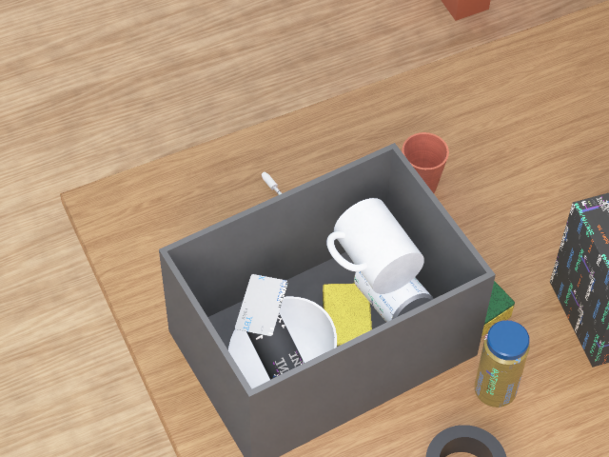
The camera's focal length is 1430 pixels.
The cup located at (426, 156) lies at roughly 2.28 meters from the camera.
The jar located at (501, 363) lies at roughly 1.97 meters from the camera.
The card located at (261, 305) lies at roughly 1.98 meters from the camera.
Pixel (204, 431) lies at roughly 2.05 meters from the camera.
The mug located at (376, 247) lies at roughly 1.99 meters from the camera.
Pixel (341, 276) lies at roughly 2.20 meters from the camera.
